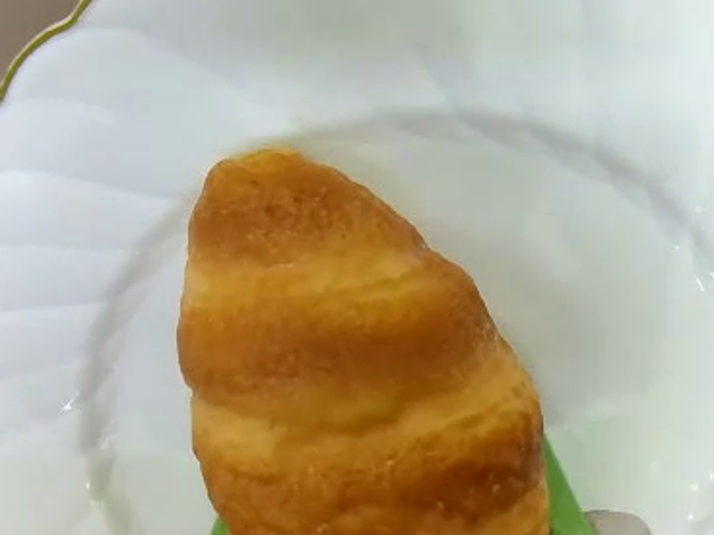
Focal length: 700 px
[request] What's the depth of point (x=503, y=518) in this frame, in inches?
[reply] about 4.1 inches
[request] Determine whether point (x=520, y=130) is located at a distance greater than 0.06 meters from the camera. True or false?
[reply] true
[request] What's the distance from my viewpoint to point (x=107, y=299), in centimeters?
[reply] about 12.8 centimeters
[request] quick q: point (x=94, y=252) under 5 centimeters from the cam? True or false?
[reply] false
